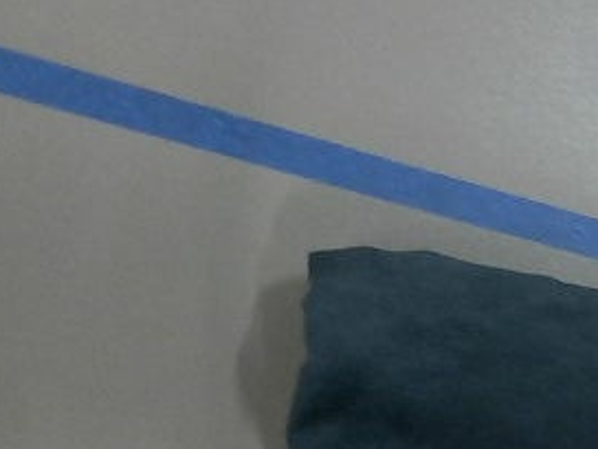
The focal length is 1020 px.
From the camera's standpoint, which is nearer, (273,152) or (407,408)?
(407,408)

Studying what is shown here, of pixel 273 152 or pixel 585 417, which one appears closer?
pixel 585 417

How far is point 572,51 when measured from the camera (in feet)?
0.83

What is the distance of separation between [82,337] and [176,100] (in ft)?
0.18

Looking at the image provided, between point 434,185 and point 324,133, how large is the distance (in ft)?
0.09

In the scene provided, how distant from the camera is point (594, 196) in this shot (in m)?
0.25

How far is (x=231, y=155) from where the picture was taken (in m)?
0.23

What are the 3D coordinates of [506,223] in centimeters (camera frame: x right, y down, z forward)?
(5.0, 0.0, 24.2)

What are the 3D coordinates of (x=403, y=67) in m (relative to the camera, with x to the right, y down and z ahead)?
(0.025, -0.038, 0.246)

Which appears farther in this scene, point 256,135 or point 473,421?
point 256,135

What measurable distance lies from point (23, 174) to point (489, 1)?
118 millimetres

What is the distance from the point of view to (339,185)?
0.24 m

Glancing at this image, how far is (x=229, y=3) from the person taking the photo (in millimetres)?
243

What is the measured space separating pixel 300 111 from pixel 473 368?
0.236 ft

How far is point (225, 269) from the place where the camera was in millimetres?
230

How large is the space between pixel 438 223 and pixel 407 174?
0.01m

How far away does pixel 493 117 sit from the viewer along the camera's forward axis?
0.25 metres

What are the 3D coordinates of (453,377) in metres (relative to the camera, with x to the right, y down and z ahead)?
(0.033, 0.032, 0.216)

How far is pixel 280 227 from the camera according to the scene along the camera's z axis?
23.4 cm

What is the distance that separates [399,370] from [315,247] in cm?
3.6

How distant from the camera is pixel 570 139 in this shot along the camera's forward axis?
24.9 centimetres
